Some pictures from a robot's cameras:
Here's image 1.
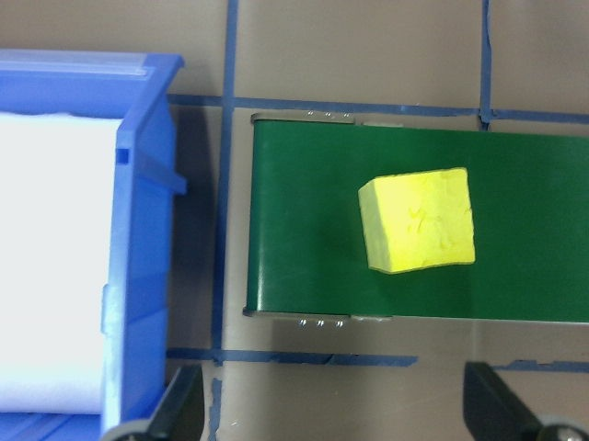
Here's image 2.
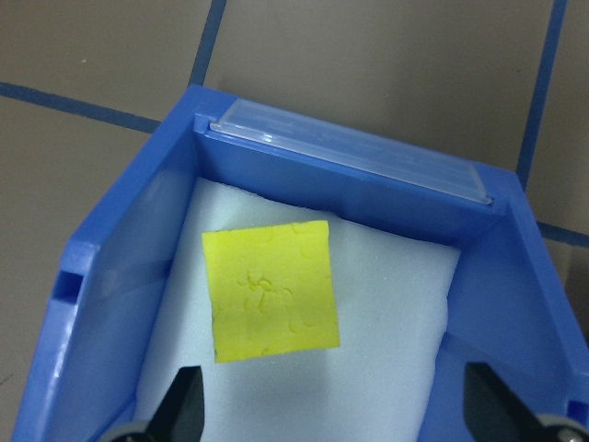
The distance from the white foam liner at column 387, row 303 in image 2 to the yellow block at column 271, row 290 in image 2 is 90mm.
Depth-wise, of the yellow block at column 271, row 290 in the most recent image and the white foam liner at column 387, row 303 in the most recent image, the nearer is the yellow block.
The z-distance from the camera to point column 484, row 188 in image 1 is 331mm.
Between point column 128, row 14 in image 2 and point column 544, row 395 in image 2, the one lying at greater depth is point column 128, row 14 in image 2.
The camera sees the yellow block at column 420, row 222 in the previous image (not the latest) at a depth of 282mm.
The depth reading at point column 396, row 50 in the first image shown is 406mm.
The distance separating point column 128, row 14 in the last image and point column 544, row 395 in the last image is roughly 325mm.
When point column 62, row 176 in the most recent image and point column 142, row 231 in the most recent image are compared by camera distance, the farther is point column 62, row 176 in the most recent image.
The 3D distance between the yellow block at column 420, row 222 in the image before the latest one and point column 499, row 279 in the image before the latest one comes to 97mm.
